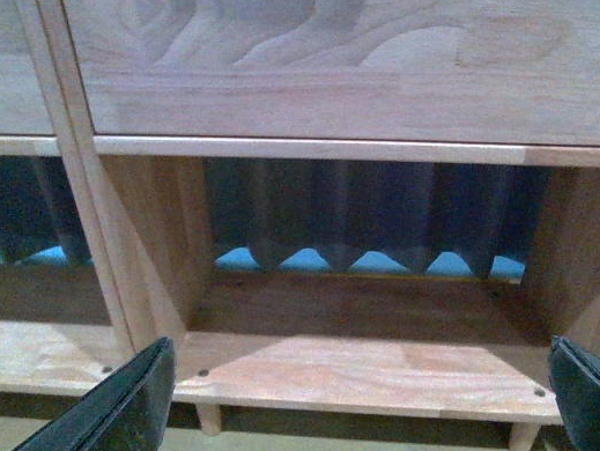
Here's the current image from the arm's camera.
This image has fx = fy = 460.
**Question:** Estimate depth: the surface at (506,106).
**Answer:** 14.5 inches

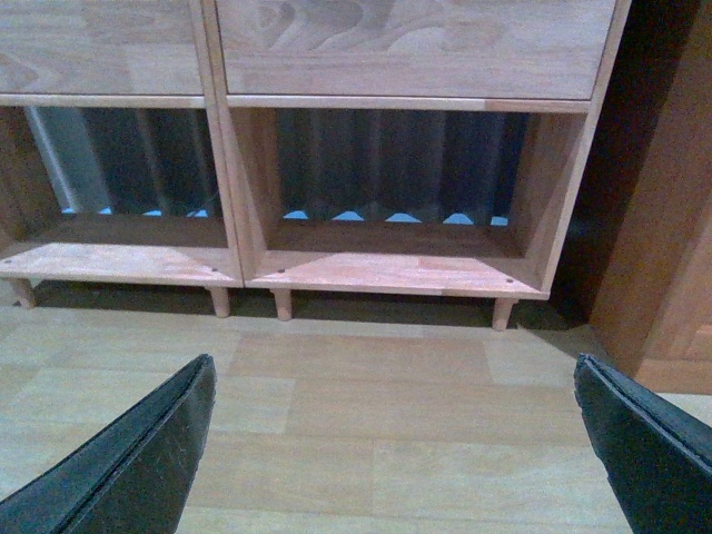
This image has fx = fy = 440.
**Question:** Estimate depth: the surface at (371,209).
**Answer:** 44.3 inches

